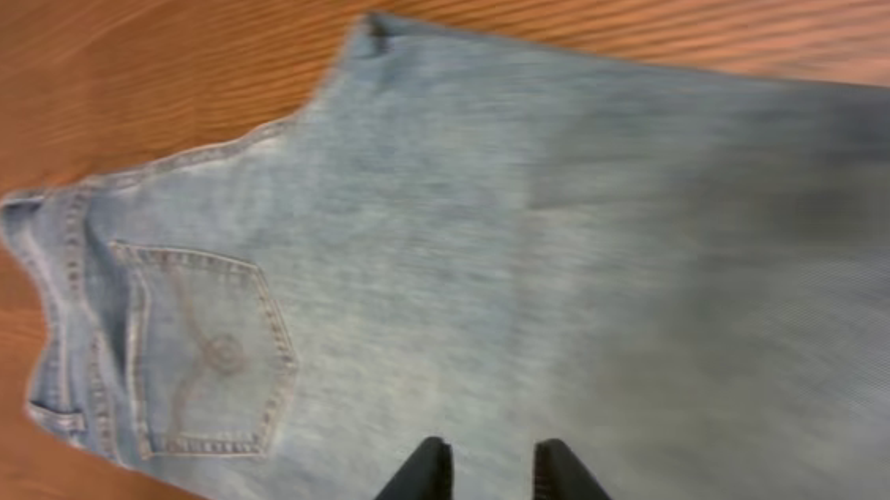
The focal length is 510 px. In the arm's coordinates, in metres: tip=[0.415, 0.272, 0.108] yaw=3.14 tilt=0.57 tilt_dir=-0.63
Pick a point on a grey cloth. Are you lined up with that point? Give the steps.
Grey cloth: pixel (644, 262)
Where the gripper would land: (629, 340)
Error right in the picture ≈ 0.005 m
Error up in the picture ≈ 0.030 m
Picture right, in the arm's axes = (cos(yaw), sin(yaw)) = (cos(3.14), sin(3.14)) = (-1.000, 0.002)
Picture up, in the arm's axes = (-sin(yaw), cos(yaw)) = (-0.002, -1.000)
Move = error right × picture right + error up × picture up = 0.005 × (-1.000, 0.002) + 0.030 × (-0.002, -1.000) = (-0.005, -0.030) m
Goal = tip + move = (0.415, 0.272) + (-0.005, -0.030) = (0.410, 0.242) m
Distance to move = √((-0.005)² + (-0.030)²) = 0.030 m
Lined up (within 0.02 m)? 0.030 ≥ 0.02, so no
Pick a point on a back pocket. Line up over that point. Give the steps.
Back pocket: pixel (209, 346)
Where the gripper would land: (629, 340)
Error right in the picture ≈ -0.269 m
Error up in the picture ≈ -0.035 m
Picture right, in the arm's axes = (cos(yaw), sin(yaw)) = (cos(3.14), sin(3.14)) = (-1.000, 0.002)
Picture up, in the arm's axes = (-sin(yaw), cos(yaw)) = (-0.002, -1.000)
Move = error right × picture right + error up × picture up = -0.269 × (-1.000, 0.002) + (-0.035) × (-0.002, -1.000) = (0.269, 0.034) m
Goal = tip + move = (0.415, 0.272) + (0.269, 0.034) = (0.684, 0.306) m
Distance to move = √(0.269² + 0.034²) = 0.271 m
Lined up to begin with (within 0.02 m)? 0.271 ≥ 0.02, so no
